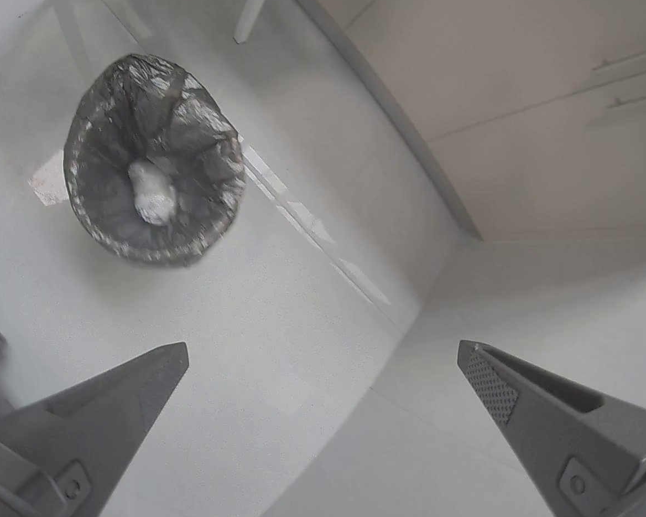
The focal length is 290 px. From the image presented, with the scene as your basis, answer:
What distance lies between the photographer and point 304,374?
2.358 feet

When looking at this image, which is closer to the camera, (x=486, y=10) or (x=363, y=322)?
(x=486, y=10)

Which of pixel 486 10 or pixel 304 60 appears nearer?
pixel 486 10

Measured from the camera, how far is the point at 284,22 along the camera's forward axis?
617 millimetres

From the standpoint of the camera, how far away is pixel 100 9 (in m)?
0.39

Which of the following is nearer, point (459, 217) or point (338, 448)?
point (338, 448)

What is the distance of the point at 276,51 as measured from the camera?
0.62 meters

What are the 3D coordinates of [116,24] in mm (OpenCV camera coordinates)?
(-475, -504, 415)

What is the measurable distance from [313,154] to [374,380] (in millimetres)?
667

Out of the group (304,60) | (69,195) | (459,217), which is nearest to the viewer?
(69,195)

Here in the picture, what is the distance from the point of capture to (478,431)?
0.55m

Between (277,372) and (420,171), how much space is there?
731mm

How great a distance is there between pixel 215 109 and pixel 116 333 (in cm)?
47.6

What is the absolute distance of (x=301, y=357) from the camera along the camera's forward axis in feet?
2.34

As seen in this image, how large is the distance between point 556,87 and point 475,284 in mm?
585

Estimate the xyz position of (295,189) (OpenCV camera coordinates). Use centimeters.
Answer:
(-6.6, -16.6, 67.5)

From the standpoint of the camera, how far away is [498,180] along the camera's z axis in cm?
67.1

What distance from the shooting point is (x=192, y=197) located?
369 mm

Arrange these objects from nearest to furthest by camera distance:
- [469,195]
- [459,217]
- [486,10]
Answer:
[486,10] < [469,195] < [459,217]

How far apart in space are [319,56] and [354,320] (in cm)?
74.2

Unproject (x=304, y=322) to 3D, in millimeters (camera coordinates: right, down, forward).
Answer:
(-45, 158, 711)

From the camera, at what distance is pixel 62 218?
42.9 centimetres

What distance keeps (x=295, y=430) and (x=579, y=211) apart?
90.6 cm
